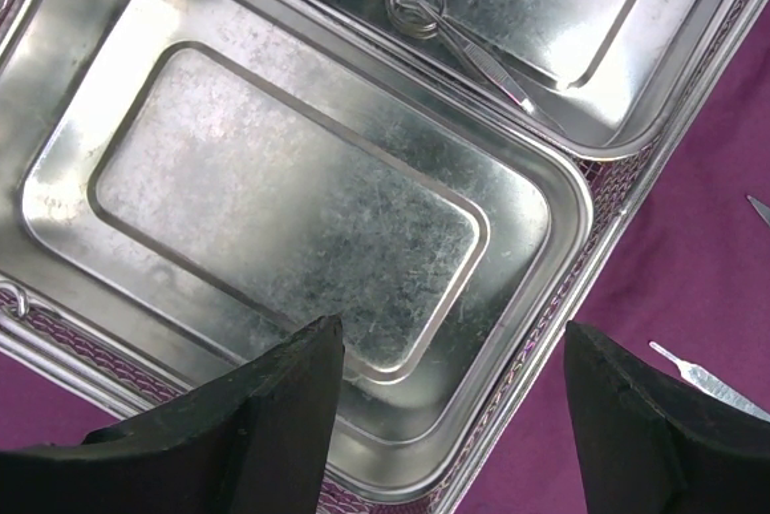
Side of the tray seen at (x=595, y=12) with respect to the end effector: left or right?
right
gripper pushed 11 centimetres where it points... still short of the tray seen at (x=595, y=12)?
yes
